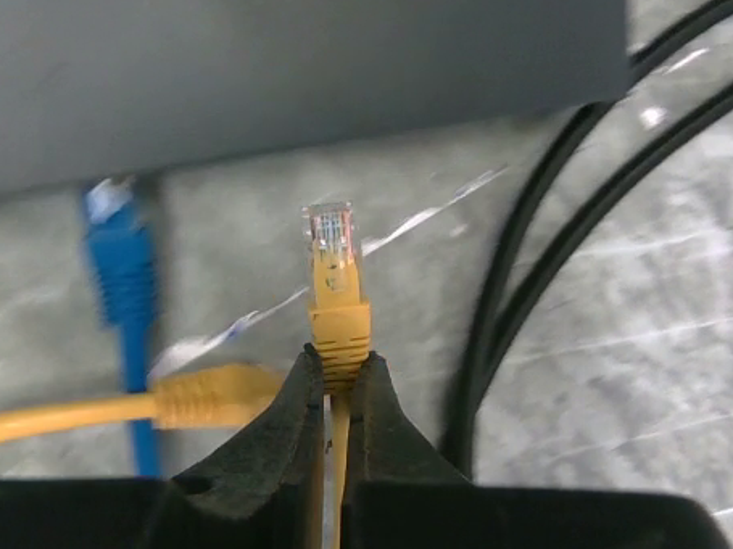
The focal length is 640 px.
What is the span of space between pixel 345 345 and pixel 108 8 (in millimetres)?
79

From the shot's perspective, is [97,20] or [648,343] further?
[648,343]

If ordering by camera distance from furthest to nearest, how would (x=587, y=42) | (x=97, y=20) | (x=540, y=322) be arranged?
(x=540, y=322) > (x=587, y=42) > (x=97, y=20)

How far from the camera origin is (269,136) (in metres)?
0.126

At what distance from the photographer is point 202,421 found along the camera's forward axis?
150 millimetres

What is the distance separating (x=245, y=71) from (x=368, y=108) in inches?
0.98

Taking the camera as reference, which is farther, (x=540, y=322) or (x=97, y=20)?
(x=540, y=322)

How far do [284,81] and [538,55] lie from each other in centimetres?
5.4

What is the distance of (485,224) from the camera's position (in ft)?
0.552

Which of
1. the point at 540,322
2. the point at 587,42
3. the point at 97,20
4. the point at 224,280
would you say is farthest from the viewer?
the point at 540,322

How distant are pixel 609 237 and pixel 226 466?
0.440 feet

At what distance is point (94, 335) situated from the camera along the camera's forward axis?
0.502 ft

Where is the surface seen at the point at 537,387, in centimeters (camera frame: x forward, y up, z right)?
(18.6, -3.3, 5.0)

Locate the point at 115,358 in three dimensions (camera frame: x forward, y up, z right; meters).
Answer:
(0.156, -0.021, -0.062)

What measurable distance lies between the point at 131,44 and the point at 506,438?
144 mm

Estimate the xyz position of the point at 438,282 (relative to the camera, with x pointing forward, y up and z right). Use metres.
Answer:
(0.170, -0.002, 0.019)

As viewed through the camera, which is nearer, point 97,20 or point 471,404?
point 97,20

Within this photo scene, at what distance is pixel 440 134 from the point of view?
0.159m

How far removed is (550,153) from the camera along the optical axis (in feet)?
0.540

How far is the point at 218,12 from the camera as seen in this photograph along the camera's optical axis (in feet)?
0.386

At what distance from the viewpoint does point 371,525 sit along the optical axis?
1.28 inches

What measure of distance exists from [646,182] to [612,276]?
2.7 cm

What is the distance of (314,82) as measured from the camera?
12.5 cm
